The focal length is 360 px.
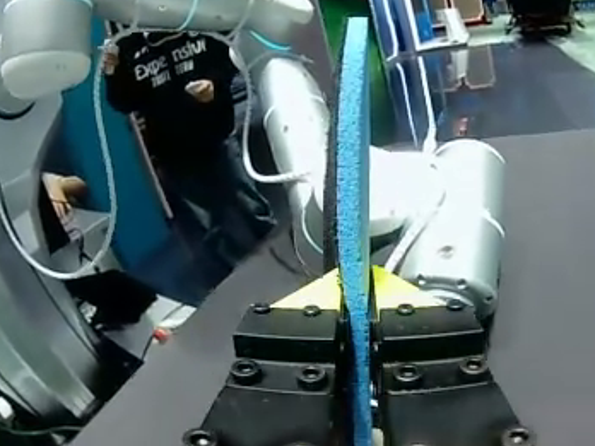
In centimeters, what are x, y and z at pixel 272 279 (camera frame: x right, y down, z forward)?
(-4.1, 9.2, 58.1)

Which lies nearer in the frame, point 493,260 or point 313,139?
point 493,260

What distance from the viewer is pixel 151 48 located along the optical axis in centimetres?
120.0

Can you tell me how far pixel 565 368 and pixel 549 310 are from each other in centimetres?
8.5

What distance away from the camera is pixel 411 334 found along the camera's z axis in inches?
3.21

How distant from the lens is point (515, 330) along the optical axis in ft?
1.101

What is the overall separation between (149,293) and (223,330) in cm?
58.0

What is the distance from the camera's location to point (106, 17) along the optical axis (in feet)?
1.200

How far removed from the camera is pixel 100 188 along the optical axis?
2.302m

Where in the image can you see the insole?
(354, 190)

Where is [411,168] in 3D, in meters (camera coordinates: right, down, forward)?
(0.119, -0.056, 0.365)

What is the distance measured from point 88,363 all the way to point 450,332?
0.872 meters

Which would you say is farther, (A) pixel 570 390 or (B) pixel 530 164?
(B) pixel 530 164

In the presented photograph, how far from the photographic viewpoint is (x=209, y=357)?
18.16 inches

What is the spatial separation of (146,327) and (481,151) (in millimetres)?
901

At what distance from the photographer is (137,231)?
2654 mm

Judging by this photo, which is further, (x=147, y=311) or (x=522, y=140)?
(x=147, y=311)

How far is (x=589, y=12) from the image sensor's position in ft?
14.509
